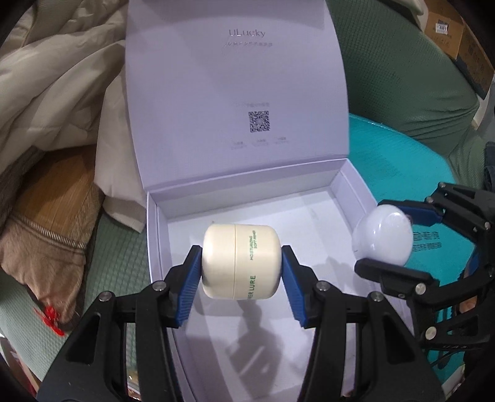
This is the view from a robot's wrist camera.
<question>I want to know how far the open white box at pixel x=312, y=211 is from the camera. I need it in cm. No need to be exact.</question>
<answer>21 cm</answer>
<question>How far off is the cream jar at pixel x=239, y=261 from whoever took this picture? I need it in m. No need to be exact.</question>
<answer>0.10 m</answer>
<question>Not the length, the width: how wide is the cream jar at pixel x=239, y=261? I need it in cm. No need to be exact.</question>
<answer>4 cm</answer>
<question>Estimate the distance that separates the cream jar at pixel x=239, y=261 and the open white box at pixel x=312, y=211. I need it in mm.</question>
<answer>145 mm</answer>
